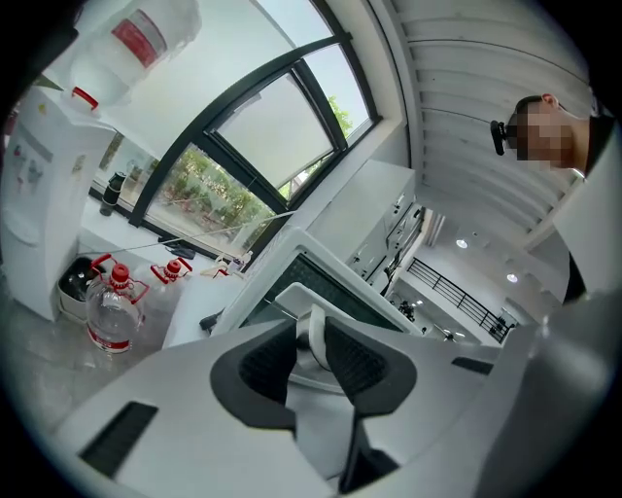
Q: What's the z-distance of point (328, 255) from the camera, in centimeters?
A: 20.8 centimeters
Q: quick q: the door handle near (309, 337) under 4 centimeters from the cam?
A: no
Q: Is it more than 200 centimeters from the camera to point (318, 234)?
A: no
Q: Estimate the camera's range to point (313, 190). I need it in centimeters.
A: 129.0 centimeters
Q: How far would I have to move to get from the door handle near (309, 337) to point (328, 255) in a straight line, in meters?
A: 0.125 meters
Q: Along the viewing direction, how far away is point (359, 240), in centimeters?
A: 87.7 centimeters
